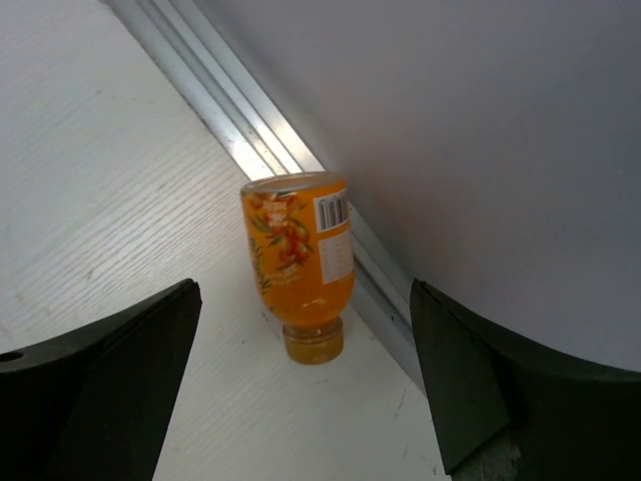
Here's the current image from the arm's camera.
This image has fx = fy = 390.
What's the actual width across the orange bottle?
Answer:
0.058 meters
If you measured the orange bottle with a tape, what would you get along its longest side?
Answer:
0.120 meters
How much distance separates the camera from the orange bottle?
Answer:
0.210 meters
